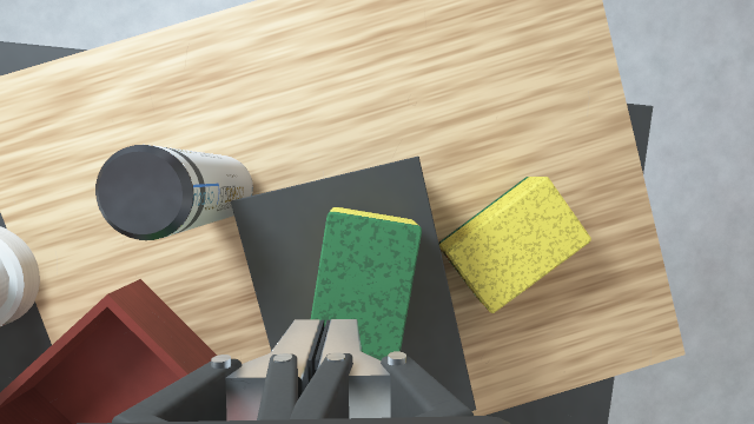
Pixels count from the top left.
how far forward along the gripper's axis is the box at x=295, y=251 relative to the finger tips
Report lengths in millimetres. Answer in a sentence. The approach depth from the fingertips to the box at x=295, y=251 is about 140 millimeters.
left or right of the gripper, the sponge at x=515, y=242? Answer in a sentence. In this image, the sponge at x=515, y=242 sits on the gripper's right.
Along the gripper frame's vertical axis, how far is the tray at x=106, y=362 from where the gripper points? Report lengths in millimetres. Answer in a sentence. The vertical component of the tray's offset from the gripper axis, in the wrist image, is 107 millimeters down.
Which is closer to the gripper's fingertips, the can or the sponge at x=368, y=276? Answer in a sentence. Of the can and the sponge at x=368, y=276, the fingers are closer to the sponge.
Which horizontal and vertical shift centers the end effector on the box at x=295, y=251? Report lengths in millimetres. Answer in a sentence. To center the box at x=295, y=251 on the tool axis, the gripper moves 35 millimeters left and 5 millimeters up.
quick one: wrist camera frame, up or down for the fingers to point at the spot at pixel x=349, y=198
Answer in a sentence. From the wrist cam's viewpoint, getting the tool on the spot at pixel x=349, y=198 means going up.
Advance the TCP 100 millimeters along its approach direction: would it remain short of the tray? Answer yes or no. Yes
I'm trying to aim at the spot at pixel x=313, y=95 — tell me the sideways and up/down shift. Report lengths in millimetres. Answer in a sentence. For the TCP to aim directly at the spot at pixel x=313, y=95, the required in-plane correction is 33 millimeters left and 124 millimeters up.
